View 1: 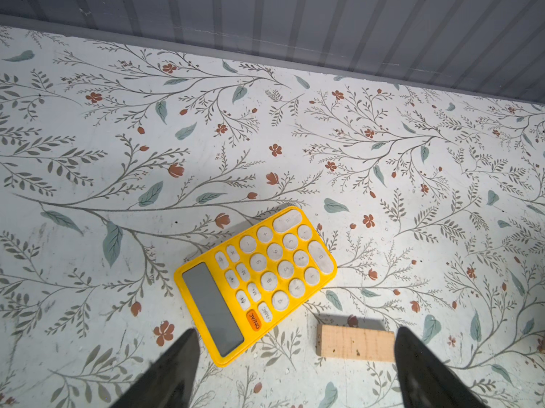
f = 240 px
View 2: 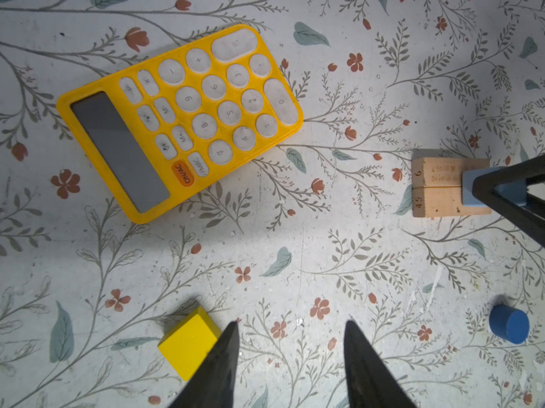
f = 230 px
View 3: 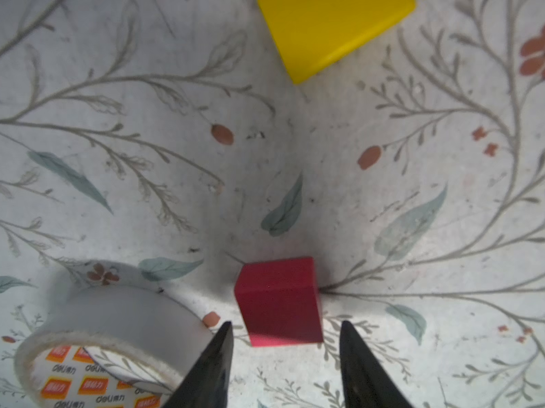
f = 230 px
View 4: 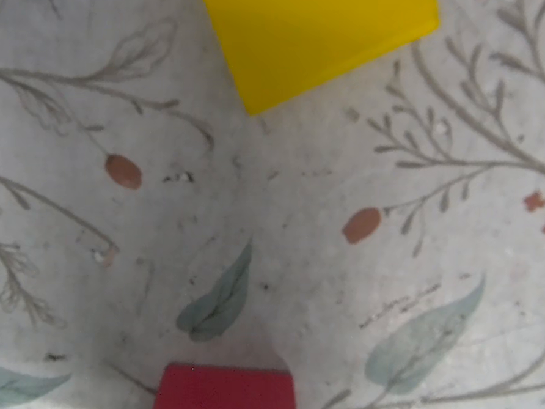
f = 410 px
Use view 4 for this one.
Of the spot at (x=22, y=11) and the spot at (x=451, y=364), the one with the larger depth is the spot at (x=451, y=364).
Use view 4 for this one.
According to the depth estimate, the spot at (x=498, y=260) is 90 mm from the camera.
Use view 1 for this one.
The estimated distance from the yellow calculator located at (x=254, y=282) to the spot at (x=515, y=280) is 335 mm.
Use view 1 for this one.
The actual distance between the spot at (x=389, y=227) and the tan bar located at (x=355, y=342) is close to 135 mm.
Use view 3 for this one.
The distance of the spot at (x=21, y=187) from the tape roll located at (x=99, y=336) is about 65 mm.
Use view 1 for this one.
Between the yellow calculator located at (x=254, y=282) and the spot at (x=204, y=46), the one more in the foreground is the yellow calculator located at (x=254, y=282).
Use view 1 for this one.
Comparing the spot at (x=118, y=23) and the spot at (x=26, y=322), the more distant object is the spot at (x=118, y=23).
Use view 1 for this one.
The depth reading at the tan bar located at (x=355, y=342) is 222 mm.
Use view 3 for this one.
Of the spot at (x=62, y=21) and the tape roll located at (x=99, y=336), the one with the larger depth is the tape roll located at (x=99, y=336).
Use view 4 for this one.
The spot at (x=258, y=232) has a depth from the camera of 87 mm.
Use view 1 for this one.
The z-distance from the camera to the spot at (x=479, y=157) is 367 mm.
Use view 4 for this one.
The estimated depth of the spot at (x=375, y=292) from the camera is 91 mm.
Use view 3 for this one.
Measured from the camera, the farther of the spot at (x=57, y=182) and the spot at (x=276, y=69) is the spot at (x=57, y=182).
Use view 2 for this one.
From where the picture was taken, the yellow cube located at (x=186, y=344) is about 155 mm away.
